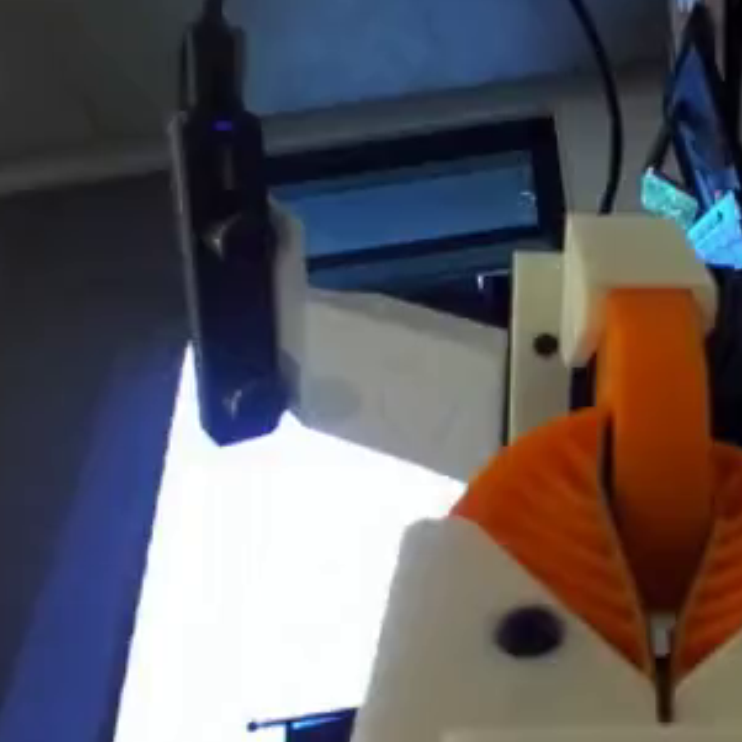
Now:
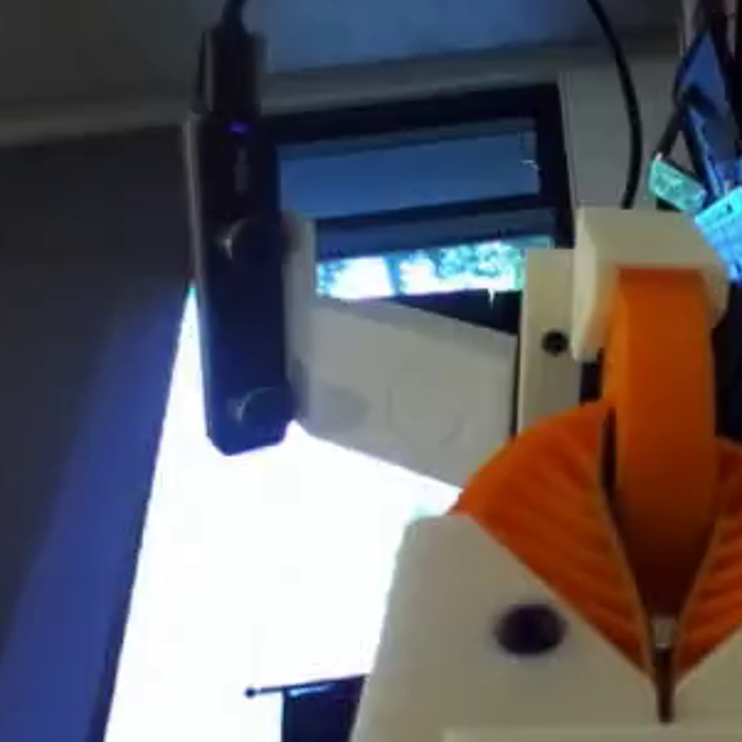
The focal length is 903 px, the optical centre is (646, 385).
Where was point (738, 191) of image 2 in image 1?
[728, 197]
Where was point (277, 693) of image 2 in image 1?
[279, 727]
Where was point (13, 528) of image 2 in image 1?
[16, 570]
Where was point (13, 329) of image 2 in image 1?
[15, 371]
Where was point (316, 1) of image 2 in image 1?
[312, 41]
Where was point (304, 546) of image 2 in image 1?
[307, 580]
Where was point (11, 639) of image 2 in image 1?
[13, 682]
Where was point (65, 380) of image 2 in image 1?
[67, 421]
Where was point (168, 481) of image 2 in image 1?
[169, 513]
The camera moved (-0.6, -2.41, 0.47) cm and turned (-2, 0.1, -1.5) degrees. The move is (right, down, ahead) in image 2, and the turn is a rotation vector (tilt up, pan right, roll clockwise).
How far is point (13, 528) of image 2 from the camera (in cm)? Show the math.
Match in image 1: (16, 570)
Lens distortion: small
With the camera's turn undone = (16, 570) rotated by (2, -0.1, 1.5) degrees = (13, 521)
Shift in y = 521 - 528 = -7 px, too small to triangulate
Estimated depth: about 341.5 cm
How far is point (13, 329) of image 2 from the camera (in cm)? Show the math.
Match in image 1: (15, 371)
Lens distortion: small
With the camera's turn undone = (15, 371) rotated by (2, -0.1, 1.5) degrees = (13, 323)
Shift in y = 323 - 329 = -6 px, too small to triangulate
Estimated depth: about 381.7 cm
